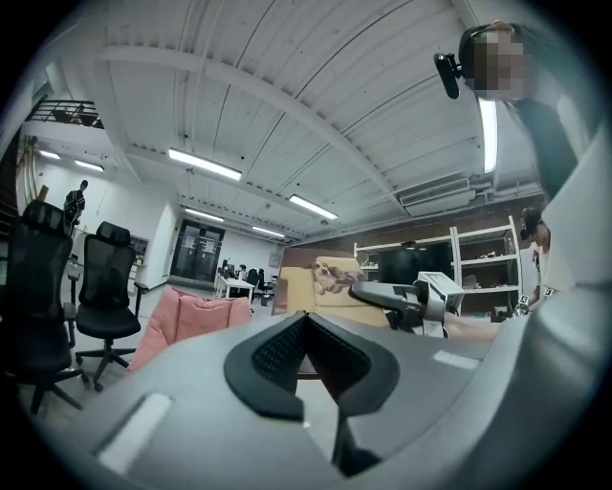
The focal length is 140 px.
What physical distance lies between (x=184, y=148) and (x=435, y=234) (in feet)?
17.399

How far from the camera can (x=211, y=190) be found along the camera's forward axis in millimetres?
3358

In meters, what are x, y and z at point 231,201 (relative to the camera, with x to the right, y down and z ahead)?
(-2.142, -1.224, 3.903)

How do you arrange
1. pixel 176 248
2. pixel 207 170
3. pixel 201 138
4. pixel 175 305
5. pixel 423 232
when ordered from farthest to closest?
pixel 176 248
pixel 423 232
pixel 207 170
pixel 201 138
pixel 175 305

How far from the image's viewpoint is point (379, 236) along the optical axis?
3.728 m

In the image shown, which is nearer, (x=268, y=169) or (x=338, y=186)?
(x=268, y=169)

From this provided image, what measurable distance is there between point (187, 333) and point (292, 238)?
201.85 inches

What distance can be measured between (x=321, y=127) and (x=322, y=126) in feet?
0.102

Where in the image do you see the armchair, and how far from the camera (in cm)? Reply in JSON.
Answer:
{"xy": [186, 322], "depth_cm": 74.8}

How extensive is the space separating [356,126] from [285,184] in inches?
71.62

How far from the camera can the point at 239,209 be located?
4.401m

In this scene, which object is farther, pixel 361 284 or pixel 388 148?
pixel 388 148

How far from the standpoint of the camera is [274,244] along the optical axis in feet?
19.968

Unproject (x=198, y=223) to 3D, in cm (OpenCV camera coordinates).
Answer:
(-415.0, -76.5, 487.9)

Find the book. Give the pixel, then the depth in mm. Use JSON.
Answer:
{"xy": [320, 286], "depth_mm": 236}

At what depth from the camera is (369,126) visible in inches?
57.98

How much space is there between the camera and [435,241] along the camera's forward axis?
6.685 ft

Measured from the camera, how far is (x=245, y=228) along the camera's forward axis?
5117 mm

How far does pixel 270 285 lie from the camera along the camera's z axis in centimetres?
523.7
